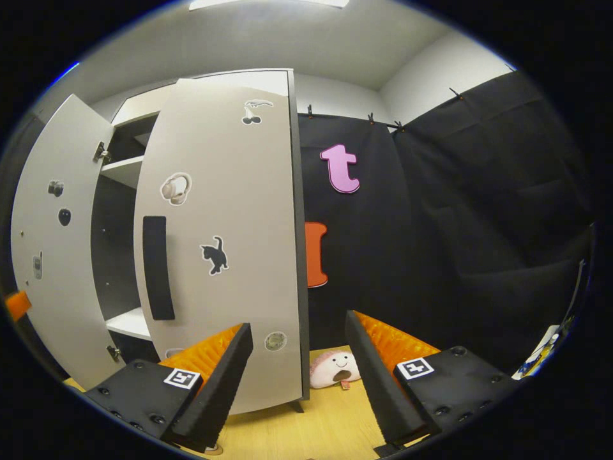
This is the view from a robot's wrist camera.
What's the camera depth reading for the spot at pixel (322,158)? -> I'd say 38.4 inches.
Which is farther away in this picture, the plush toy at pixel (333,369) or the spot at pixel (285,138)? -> the plush toy at pixel (333,369)
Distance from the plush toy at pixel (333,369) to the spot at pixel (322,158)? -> Roughly 42.7 inches in a straight line.
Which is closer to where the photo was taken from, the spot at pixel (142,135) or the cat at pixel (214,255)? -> That would be the cat at pixel (214,255).
